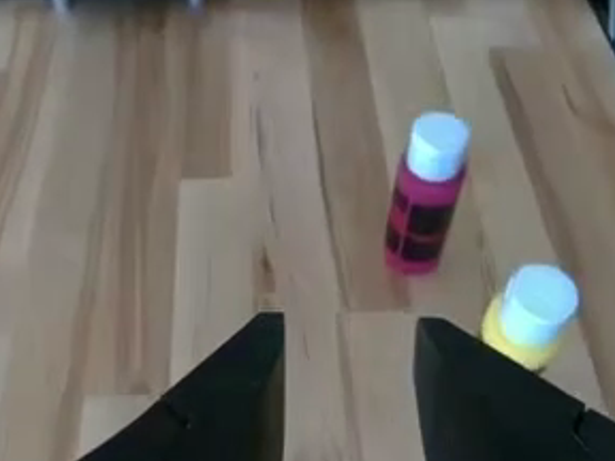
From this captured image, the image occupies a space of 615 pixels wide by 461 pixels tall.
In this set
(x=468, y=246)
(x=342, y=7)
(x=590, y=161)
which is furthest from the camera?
(x=342, y=7)

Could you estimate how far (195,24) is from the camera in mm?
530

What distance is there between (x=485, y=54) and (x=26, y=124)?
0.33m

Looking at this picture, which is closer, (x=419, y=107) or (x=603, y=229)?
(x=603, y=229)

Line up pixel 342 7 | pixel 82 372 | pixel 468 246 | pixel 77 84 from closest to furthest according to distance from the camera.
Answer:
pixel 82 372 → pixel 468 246 → pixel 77 84 → pixel 342 7

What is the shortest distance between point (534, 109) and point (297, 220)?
18.7 centimetres

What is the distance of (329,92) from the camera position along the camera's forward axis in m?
0.48

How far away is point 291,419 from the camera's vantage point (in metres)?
0.34

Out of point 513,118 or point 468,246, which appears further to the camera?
point 513,118

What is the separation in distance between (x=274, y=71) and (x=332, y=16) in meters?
0.08

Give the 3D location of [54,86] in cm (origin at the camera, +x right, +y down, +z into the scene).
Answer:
(-18.0, -10.2, 48.7)

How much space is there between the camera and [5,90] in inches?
19.02

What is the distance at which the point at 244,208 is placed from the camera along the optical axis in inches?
16.66

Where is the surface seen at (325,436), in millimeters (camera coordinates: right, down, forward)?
(9, 101, 338)

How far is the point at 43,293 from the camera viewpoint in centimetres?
38.4

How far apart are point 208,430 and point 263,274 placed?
326 millimetres

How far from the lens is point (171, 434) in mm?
67

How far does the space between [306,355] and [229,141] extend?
6.39 inches

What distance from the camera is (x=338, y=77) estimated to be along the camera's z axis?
1.620 feet

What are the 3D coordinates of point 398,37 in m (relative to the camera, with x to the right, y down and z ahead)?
(0.068, -0.145, 0.522)

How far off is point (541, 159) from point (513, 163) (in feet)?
0.06

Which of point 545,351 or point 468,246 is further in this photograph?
point 468,246

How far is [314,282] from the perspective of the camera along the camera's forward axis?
1.285 feet
